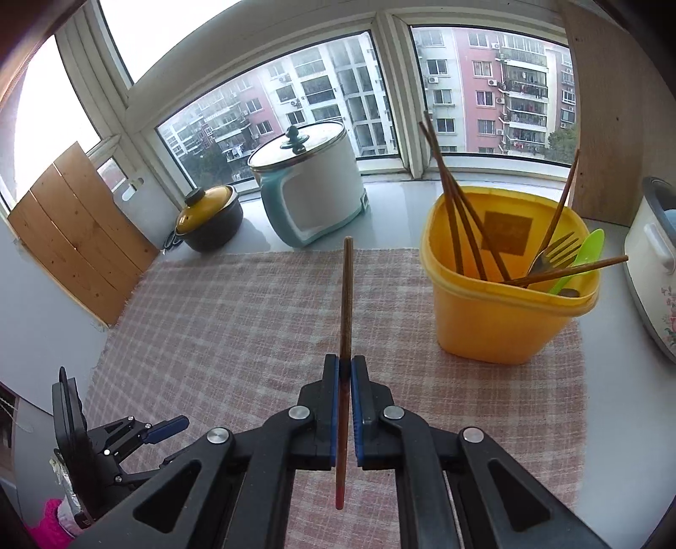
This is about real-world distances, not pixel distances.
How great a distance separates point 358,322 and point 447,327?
12.3cm

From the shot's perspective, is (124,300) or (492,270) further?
(124,300)

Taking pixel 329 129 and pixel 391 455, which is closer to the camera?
pixel 391 455

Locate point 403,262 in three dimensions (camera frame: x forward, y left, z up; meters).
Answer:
(0.349, -0.087, 0.043)

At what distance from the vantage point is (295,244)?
39.4 cm

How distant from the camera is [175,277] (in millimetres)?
504

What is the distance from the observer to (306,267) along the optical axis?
394mm

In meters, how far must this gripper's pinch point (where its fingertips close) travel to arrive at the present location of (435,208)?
0.146

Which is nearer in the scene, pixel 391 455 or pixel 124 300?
pixel 391 455

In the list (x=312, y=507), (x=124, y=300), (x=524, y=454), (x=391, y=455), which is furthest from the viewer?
(x=124, y=300)

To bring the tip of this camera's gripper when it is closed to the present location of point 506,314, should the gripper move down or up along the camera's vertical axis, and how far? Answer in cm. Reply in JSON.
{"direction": "up", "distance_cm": 2.3}

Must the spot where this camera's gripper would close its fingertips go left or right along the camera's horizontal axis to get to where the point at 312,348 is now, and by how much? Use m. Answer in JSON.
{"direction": "left", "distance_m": 0.034}

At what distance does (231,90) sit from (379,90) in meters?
0.330

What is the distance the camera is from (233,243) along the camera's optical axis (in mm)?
508

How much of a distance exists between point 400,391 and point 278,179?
0.985ft

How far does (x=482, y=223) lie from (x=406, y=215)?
204 millimetres

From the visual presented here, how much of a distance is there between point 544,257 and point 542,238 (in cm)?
2.9

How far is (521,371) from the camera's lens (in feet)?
0.719

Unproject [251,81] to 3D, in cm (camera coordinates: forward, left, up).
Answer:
(39.6, 19.1, 45.8)

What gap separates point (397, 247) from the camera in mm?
371

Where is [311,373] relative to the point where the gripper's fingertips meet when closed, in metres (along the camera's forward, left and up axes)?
(0.161, 0.034, -0.056)

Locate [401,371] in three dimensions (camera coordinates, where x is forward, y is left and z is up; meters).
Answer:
(0.264, -0.065, -0.083)

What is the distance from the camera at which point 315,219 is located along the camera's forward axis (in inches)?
15.49

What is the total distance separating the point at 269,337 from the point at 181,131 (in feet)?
2.100

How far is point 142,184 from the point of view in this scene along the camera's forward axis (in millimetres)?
537

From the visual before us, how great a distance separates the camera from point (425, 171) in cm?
46.7

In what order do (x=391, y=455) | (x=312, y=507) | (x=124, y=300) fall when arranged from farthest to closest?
1. (x=124, y=300)
2. (x=312, y=507)
3. (x=391, y=455)
